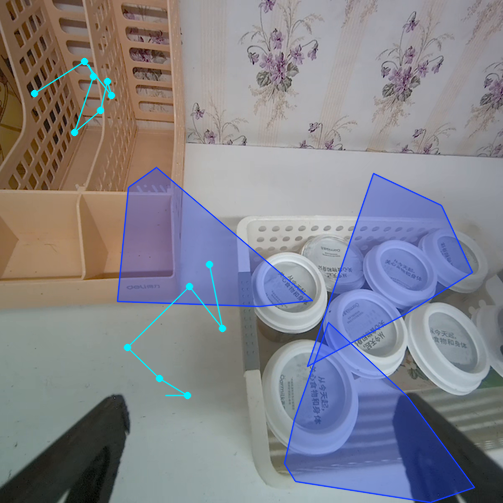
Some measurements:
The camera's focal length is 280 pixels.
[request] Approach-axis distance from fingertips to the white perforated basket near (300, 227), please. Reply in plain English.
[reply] Around 221 mm forward.
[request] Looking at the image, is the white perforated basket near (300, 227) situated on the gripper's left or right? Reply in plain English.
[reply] The answer is right.
